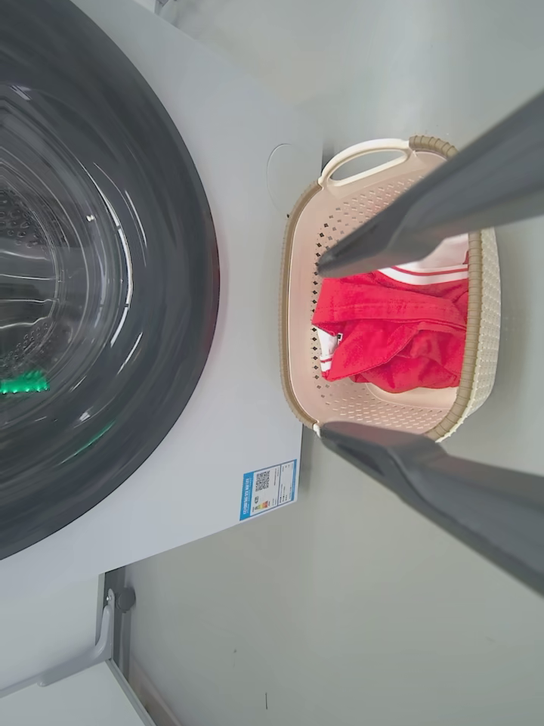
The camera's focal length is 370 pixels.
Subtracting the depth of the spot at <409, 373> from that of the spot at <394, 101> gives 11.4 centimeters.
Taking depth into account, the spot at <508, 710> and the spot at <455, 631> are 7.6 centimeters apart.
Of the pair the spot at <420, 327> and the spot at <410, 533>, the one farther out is the spot at <410, 533>.
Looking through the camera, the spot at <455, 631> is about 39.1 centimeters away.
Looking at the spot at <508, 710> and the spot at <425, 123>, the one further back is the spot at <425, 123>.
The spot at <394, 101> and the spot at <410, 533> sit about 57.2 centimeters from each other.
